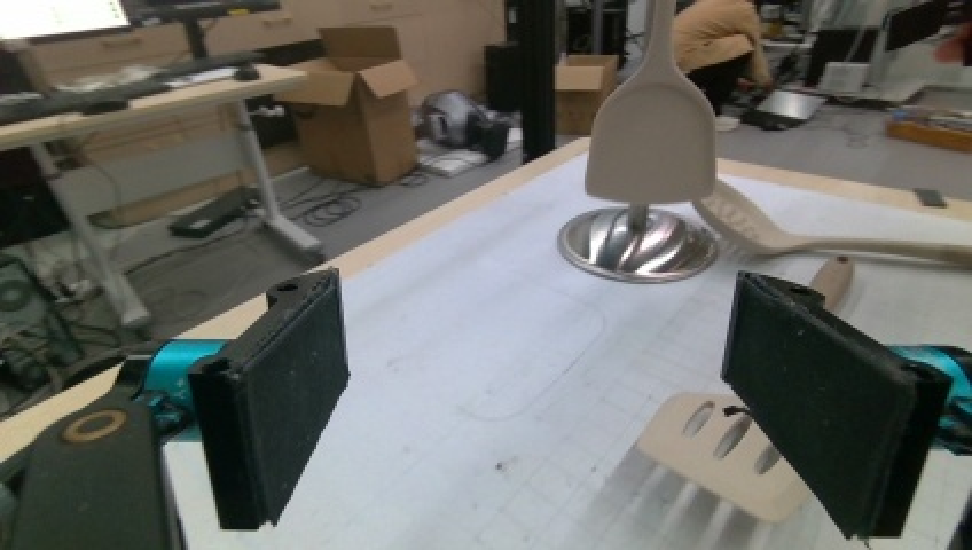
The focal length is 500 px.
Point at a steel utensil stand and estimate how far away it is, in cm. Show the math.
Position in the image: (636, 244)
Edge pixels: (558, 245), (714, 245)
Span in the image = 714 - 558 = 156 px
Actual span ≈ 14.4 cm
Distance = focal length · actual span / span in the image = 500 · 14.4 / 156 = 46.2 cm
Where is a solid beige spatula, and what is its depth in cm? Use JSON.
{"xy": [654, 131], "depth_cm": 38.1}
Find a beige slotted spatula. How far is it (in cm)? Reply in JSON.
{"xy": [723, 452], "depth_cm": 23.5}
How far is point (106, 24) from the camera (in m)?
1.361
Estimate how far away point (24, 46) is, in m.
1.268
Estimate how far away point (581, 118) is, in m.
2.711
